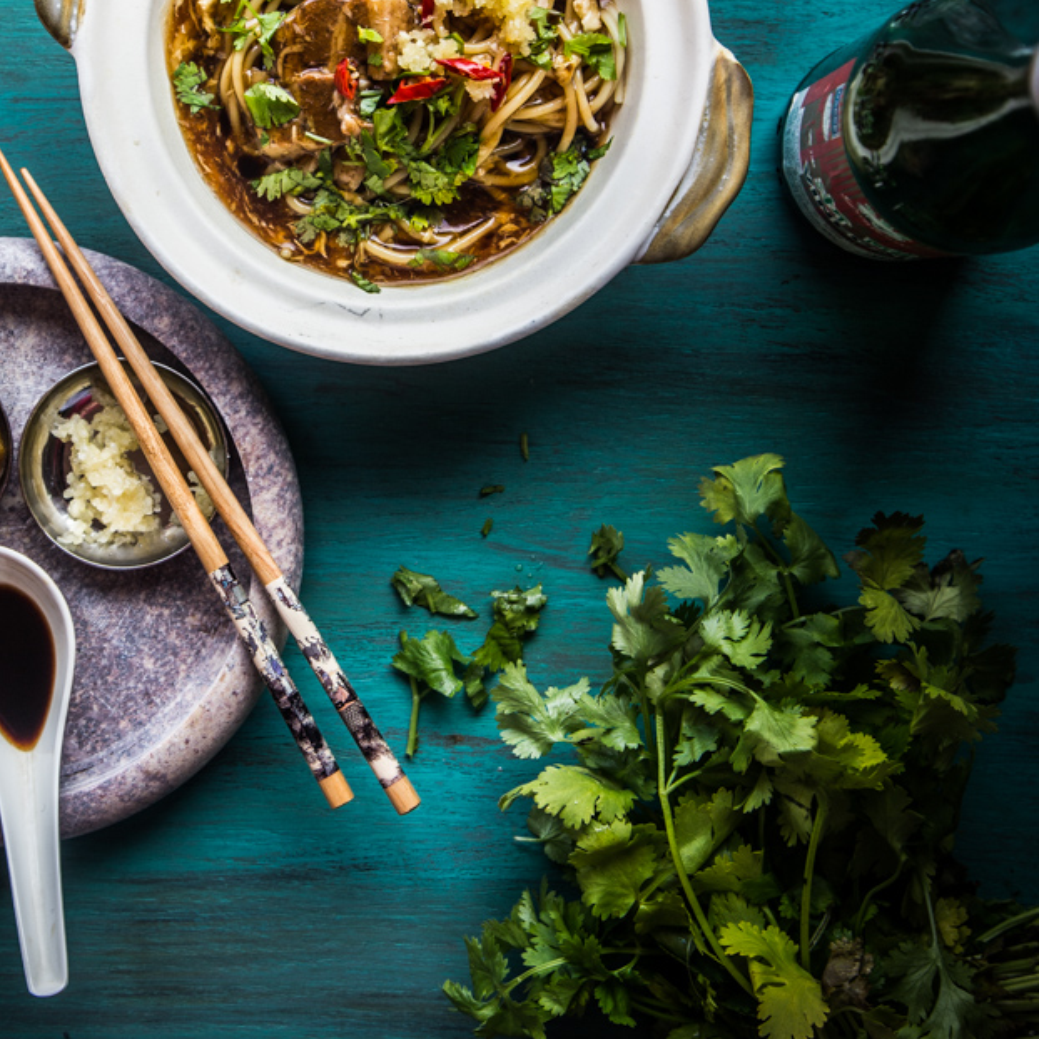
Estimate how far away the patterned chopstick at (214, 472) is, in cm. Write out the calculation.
Edges: (24, 172), (409, 805)
Real span ≈ 22.6 cm
Apparent span = sqrt((409 - 24)^2 + (805 - 172)^2) = 741 px
Focal length ≈ 1920 px
Depth = focal length * real span / apparent span = 1920 * 22.6 / 741 = 58.6 cm
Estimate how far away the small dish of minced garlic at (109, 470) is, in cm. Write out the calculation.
Edges: (18, 466), (229, 466)
Real span ≈ 6.6 cm
Apparent span = 229 - 18 = 211 px
Depth = focal length * real span / apparent span = 1920 * 6.6 / 211 = 60.1 cm
